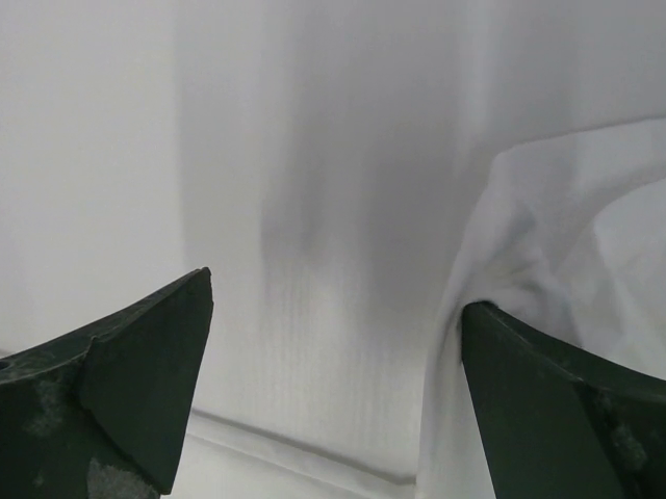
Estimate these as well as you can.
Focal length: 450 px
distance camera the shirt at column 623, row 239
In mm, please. roughly 141 mm
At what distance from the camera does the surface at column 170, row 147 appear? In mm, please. roughly 196 mm
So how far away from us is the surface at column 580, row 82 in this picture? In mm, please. roughly 140 mm
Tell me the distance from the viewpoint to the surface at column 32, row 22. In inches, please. roughly 8.4 in
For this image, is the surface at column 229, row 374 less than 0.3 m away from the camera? yes
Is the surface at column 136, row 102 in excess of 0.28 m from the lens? no
